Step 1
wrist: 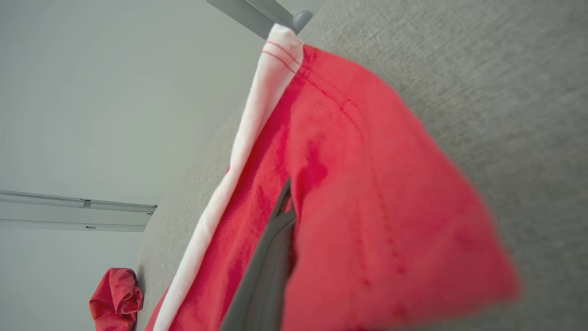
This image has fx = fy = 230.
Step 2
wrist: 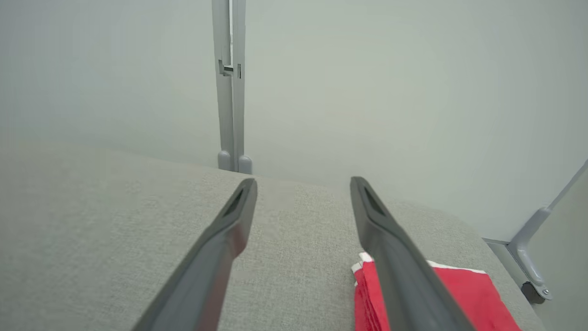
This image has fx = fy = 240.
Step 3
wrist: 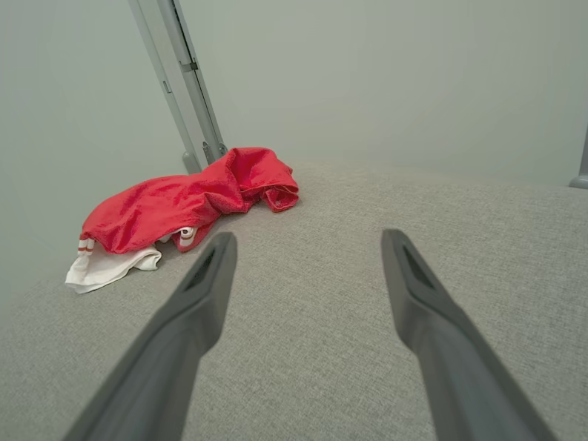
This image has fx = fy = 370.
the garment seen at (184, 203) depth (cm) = 41.9
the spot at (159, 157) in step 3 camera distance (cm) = 110.6
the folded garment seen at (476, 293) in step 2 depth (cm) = 22.8
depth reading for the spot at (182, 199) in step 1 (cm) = 30.4
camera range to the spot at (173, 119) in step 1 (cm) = 62.2
